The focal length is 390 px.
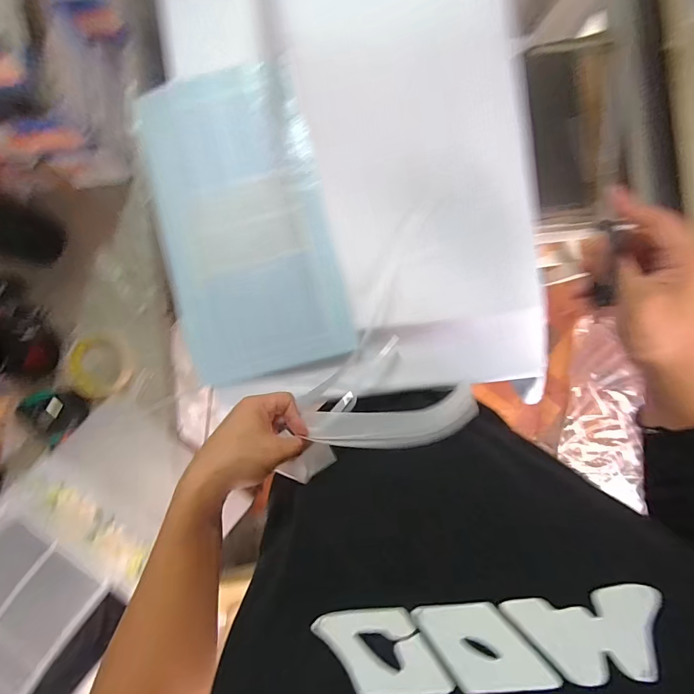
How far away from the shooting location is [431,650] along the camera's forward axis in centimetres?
17.4

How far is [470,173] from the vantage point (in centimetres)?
46.7

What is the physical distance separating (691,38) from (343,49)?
35.3 centimetres

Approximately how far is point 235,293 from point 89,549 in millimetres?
440

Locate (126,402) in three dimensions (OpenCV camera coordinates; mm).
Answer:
(-342, 86, 599)

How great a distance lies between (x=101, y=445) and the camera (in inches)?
23.19

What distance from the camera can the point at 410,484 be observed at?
618mm

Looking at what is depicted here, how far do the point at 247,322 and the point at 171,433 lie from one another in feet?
0.933

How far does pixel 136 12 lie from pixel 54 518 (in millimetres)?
800

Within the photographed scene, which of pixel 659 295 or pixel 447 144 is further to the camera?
pixel 447 144

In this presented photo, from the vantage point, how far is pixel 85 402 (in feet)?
1.957

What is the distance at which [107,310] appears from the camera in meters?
0.613

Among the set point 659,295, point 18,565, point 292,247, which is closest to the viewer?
point 659,295

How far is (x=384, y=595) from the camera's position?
0.553 meters

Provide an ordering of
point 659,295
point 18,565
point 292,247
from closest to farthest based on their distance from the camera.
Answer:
point 659,295 → point 292,247 → point 18,565

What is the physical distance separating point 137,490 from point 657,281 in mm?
683

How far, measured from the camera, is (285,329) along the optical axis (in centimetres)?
46.0

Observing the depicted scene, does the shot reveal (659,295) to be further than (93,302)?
No

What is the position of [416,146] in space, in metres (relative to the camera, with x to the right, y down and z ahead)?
(0.085, -0.247, 0.474)

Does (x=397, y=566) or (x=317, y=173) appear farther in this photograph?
(x=397, y=566)

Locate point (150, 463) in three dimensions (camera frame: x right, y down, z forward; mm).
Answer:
(-306, 181, 598)

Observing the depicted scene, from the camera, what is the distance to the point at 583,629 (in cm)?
17.1

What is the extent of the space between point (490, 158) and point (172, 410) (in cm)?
58.2
